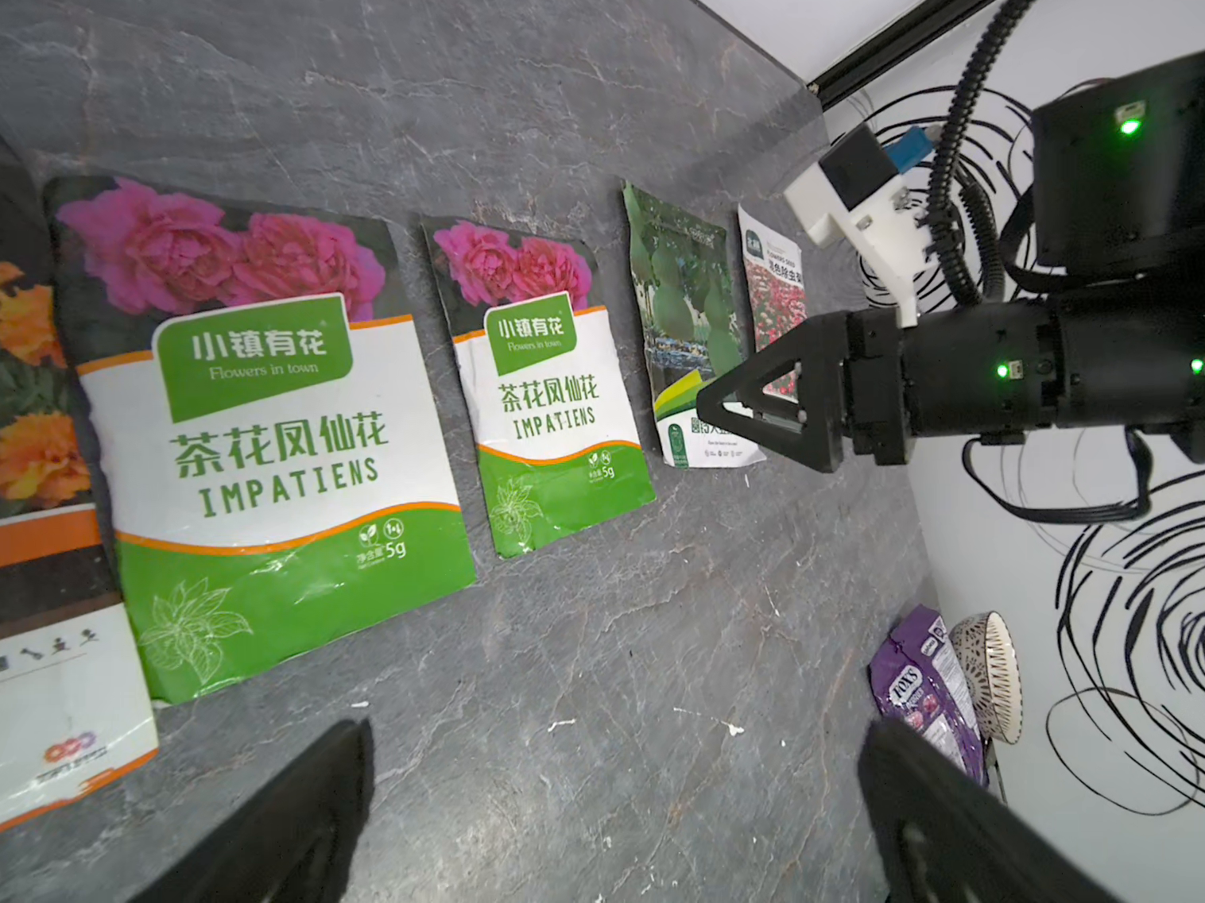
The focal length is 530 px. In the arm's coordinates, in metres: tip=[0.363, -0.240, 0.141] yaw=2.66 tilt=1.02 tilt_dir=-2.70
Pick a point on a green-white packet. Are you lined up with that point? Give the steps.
Green-white packet: at (548, 404)
Spot straight below the gripper: (348, 667)
Gap right in the image ≈ 0.078 m
Gap up in the image ≈ 0.107 m
Image right, in the arm's axes = (cos(yaw), sin(yaw)) = (cos(2.66), sin(2.66)) = (-0.886, 0.463)
Image up, in the arm's axes = (-sin(yaw), cos(yaw)) = (-0.463, -0.886)
Move = gap right · image right + gap up · image up = 0.078 · (-0.886, 0.463) + 0.107 · (-0.463, -0.886) = (-0.119, -0.059) m
Target = tip + move = (0.363, -0.240) + (-0.119, -0.059) = (0.244, -0.299) m
Length of the move = √((-0.119)² + (-0.059)²) = 0.133 m
Lined up (within 0.02 m)? 0.133 ≥ 0.02, so no
